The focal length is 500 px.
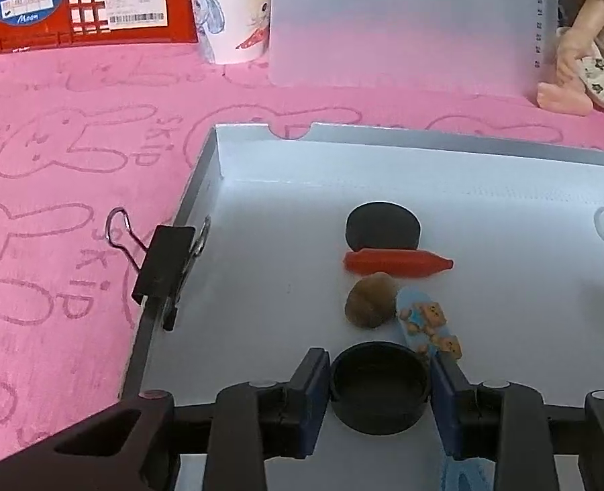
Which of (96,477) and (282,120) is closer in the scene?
(96,477)

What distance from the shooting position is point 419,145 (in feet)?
0.788

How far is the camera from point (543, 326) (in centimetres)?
19.0

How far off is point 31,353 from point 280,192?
5.49 inches

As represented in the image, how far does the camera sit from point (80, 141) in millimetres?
294

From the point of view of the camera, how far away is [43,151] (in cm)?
28.7

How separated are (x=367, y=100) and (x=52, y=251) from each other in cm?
22.2

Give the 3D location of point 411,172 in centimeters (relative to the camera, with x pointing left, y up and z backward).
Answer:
(-5.4, 3.7, -24.4)

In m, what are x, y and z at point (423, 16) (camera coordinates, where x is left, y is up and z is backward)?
(-0.085, 0.171, -0.338)

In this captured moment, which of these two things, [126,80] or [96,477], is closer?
[96,477]

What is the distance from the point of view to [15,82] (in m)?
0.366

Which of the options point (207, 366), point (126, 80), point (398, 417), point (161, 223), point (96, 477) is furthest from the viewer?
point (126, 80)

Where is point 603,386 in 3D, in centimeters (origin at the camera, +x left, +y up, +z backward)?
(-11.8, -5.7, -16.8)

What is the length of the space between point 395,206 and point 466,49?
0.617 feet

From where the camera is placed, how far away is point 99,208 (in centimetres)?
24.8

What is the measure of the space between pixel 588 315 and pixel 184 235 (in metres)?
0.172

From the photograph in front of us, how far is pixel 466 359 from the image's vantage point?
0.590 feet

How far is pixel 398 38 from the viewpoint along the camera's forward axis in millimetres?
343

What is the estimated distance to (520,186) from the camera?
0.243 metres

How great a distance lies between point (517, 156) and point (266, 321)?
152 mm

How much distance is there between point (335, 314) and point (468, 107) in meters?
0.211

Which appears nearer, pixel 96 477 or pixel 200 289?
pixel 96 477

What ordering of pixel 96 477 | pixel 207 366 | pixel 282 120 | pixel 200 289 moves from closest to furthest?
pixel 96 477 → pixel 207 366 → pixel 200 289 → pixel 282 120
